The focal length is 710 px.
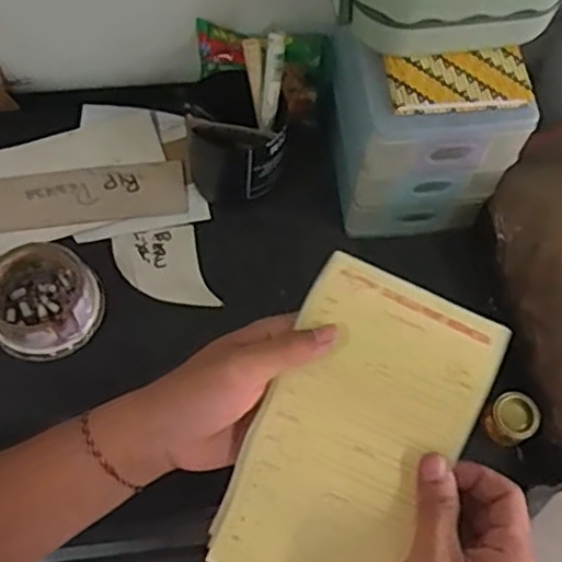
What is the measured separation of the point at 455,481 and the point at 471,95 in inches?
12.22

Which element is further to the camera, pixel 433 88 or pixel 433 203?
pixel 433 203

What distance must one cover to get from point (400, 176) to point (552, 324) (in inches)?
7.29

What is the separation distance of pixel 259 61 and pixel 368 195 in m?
0.159

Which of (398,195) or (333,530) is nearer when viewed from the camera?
(333,530)

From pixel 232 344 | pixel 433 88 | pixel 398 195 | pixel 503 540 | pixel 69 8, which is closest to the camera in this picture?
pixel 503 540

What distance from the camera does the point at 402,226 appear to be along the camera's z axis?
2.308 ft

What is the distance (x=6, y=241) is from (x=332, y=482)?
441mm

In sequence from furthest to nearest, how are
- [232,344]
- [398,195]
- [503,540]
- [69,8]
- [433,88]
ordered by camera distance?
1. [69,8]
2. [398,195]
3. [433,88]
4. [232,344]
5. [503,540]

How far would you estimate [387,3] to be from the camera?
52.0 centimetres

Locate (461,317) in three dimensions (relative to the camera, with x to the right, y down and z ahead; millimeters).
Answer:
(103, 21, 407)

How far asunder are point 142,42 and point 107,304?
276 mm

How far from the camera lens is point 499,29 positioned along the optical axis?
0.541 m

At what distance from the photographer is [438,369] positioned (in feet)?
1.285

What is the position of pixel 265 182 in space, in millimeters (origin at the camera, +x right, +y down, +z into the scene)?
(-15, -96, 693)

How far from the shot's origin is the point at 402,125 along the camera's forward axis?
564 millimetres

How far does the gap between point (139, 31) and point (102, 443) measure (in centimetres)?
48.4

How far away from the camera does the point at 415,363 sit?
1.297 ft

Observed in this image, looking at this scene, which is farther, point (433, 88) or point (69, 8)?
point (69, 8)

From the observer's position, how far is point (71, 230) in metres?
0.704

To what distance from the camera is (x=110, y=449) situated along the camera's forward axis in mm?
414

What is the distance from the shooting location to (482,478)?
1.285 feet

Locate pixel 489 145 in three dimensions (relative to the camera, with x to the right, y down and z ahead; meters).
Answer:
(0.172, -0.112, 0.584)
